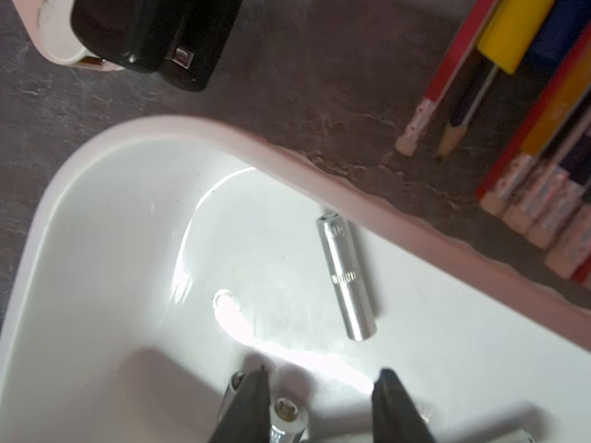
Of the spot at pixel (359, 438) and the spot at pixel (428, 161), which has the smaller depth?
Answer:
the spot at pixel (428, 161)
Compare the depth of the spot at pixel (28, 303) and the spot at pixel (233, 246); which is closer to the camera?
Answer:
the spot at pixel (28, 303)
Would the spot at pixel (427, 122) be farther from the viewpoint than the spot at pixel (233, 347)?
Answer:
no
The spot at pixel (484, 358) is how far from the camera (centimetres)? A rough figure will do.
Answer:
15 centimeters
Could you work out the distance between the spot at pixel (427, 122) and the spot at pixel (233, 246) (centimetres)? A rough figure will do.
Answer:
9 centimeters
